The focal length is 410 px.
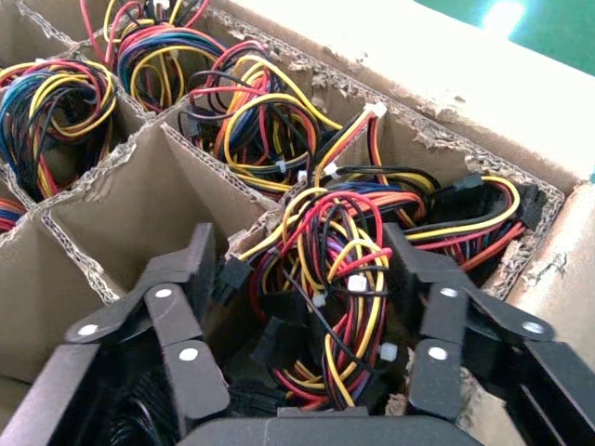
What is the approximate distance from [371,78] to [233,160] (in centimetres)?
8.3

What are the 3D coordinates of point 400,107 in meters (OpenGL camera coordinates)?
(0.051, 0.058, -0.208)

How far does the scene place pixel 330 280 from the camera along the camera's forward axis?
0.149m

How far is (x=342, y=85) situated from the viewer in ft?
0.713

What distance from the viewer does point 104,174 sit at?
0.646 ft

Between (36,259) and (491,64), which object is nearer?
(36,259)

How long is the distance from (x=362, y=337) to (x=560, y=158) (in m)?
0.123

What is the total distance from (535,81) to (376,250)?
6.09 inches

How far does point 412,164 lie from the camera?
21.1 centimetres

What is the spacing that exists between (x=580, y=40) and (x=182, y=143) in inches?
69.78

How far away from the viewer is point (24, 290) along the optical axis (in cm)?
19.0

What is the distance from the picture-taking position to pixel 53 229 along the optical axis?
18.2 cm

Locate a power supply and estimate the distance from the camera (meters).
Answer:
(337, 268), 0.150 meters

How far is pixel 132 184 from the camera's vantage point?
0.213 m

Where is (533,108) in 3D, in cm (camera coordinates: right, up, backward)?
(11.6, 5.6, -20.7)

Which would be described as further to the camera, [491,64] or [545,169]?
[491,64]

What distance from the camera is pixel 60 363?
0.276ft

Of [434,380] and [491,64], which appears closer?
[434,380]
